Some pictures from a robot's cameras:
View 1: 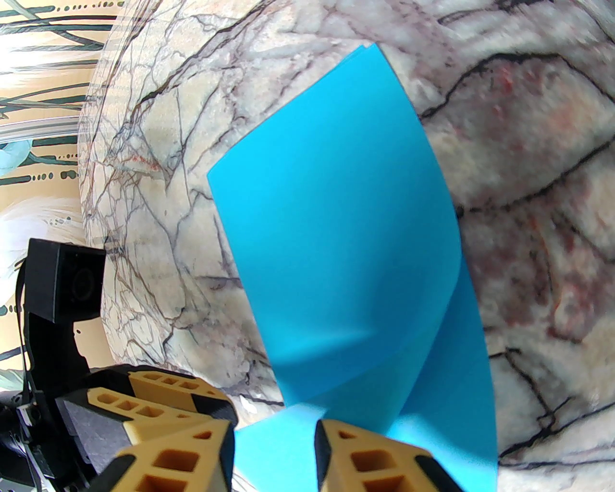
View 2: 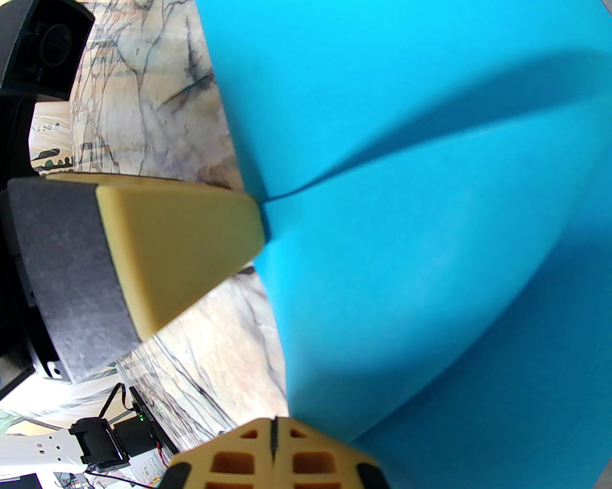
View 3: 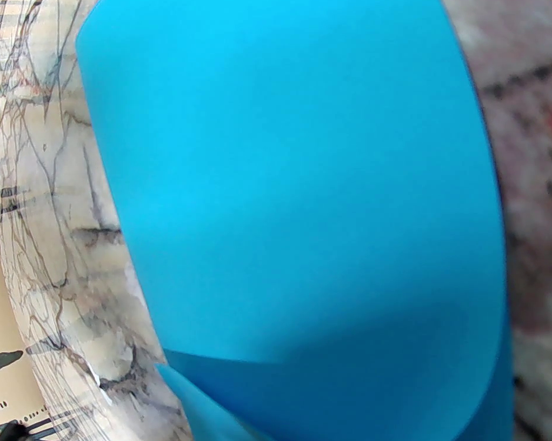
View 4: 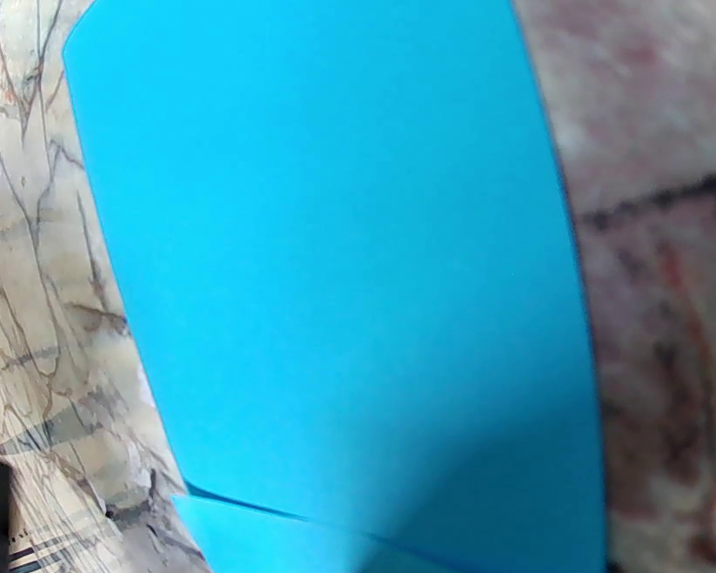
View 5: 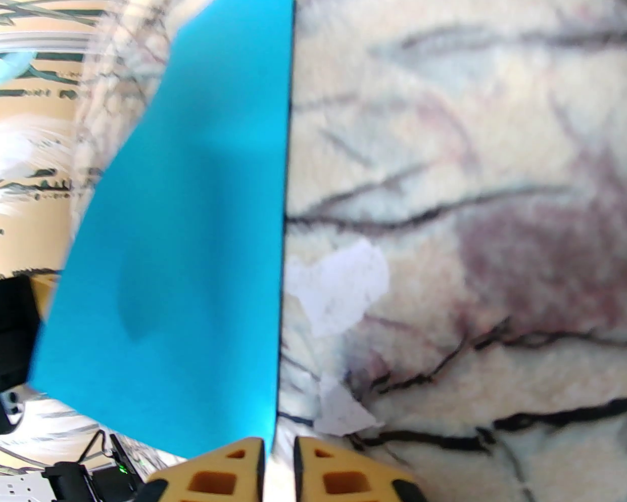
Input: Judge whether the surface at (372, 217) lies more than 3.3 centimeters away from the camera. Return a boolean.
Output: True
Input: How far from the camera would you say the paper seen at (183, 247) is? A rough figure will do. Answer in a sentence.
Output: Relative to the camera, the paper seen at (183, 247) sits at a depth of 12 centimeters.
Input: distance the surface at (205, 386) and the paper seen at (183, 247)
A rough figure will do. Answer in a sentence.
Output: The straight-line distance between the surface at (205, 386) and the paper seen at (183, 247) is 5 centimeters.
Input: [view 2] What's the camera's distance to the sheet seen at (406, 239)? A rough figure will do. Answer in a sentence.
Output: The distance from the camera to the sheet seen at (406, 239) is 5 centimeters.
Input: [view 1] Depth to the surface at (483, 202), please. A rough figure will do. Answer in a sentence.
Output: The range from the camera to the surface at (483, 202) is 7 centimeters.
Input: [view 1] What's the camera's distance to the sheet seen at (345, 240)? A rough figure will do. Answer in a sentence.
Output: Measured from the camera, the sheet seen at (345, 240) is 10 centimeters away.
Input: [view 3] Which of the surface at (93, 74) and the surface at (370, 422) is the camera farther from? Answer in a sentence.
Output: Of the pair the surface at (93, 74) and the surface at (370, 422), the one farther out is the surface at (93, 74).
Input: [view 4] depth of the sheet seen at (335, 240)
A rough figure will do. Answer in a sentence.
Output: The camera sees the sheet seen at (335, 240) at a depth of 7 centimeters.
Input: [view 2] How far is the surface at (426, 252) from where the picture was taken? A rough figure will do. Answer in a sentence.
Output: The distance between the camera and the surface at (426, 252) comes out to 5 centimeters.
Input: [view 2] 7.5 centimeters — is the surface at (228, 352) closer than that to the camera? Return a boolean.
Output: False
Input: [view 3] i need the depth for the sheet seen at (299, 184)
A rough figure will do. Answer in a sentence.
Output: The z-distance from the camera to the sheet seen at (299, 184) is 6 centimeters.
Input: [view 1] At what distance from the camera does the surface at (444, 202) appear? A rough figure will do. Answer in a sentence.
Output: Relative to the camera, the surface at (444, 202) sits at a depth of 8 centimeters.
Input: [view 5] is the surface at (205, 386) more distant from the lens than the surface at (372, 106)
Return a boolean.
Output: True
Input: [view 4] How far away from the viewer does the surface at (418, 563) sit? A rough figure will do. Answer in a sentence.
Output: From where the picture was taken, the surface at (418, 563) is about 8 centimeters away.
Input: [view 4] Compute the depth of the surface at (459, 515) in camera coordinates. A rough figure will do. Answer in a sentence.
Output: The surface at (459, 515) has a depth from the camera of 7 centimeters.
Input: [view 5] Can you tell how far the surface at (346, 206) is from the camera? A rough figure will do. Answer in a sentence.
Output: Along the camera's viewing axis, the surface at (346, 206) is 8 centimeters out.
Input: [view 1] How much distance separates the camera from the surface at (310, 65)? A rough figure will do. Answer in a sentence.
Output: Seen from the camera, the surface at (310, 65) lies at a depth of 10 centimeters.
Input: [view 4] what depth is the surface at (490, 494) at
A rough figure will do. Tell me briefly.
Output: The surface at (490, 494) sits 6 centimeters from the camera.
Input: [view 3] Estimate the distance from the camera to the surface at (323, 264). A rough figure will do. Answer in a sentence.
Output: The surface at (323, 264) appears at a camera distance of 6 centimeters.
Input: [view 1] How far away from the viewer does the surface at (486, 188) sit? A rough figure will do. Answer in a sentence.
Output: The image puts the surface at (486, 188) at a depth of 7 centimeters.
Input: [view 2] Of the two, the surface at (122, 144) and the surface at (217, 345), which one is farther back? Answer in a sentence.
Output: Between the surface at (217, 345) and the surface at (122, 144), the one that lies farther from the camera is the surface at (122, 144).
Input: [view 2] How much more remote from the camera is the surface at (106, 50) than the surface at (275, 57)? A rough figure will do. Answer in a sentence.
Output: The depth gap between the surface at (275, 57) and the farther surface at (106, 50) is 14 centimeters.
